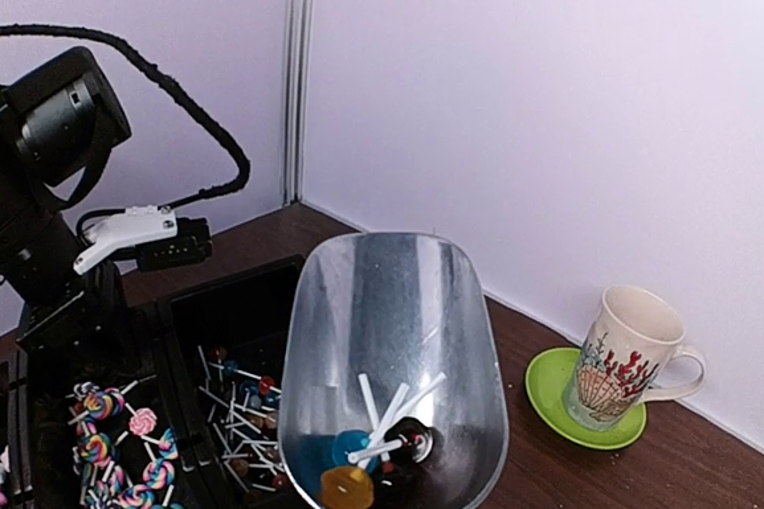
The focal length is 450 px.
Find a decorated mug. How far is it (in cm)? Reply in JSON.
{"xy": [616, 362], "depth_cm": 37.9}
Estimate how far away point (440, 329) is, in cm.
14.6
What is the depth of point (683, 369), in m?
0.490
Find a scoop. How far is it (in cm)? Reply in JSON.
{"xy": [389, 304], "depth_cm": 14.9}
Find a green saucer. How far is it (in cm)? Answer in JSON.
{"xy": [551, 369], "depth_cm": 50.1}
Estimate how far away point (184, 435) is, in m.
0.241
